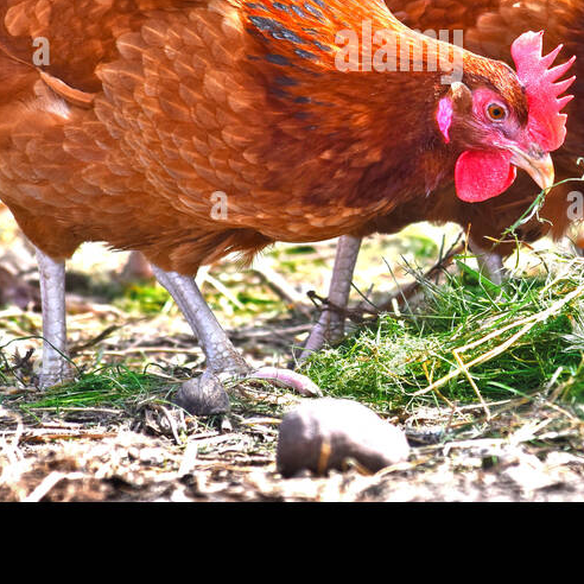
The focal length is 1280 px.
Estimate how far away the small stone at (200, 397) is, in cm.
283.4
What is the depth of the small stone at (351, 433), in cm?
240.4
